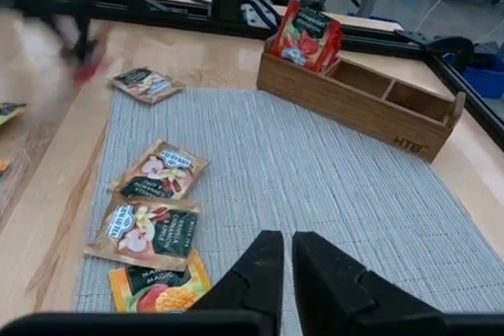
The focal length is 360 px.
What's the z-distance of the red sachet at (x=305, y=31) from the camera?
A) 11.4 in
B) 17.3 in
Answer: B) 17.3 in
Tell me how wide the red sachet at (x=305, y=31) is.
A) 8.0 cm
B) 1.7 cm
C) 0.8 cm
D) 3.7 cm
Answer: A) 8.0 cm
